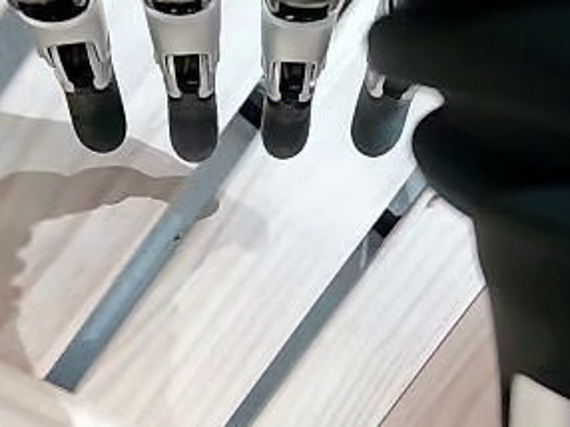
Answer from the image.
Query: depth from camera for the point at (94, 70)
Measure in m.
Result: Approximately 0.155 m.
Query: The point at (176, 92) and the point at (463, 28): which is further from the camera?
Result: The more distant is the point at (176, 92).
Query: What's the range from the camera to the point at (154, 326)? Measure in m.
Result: The point at (154, 326) sits about 0.225 m away.
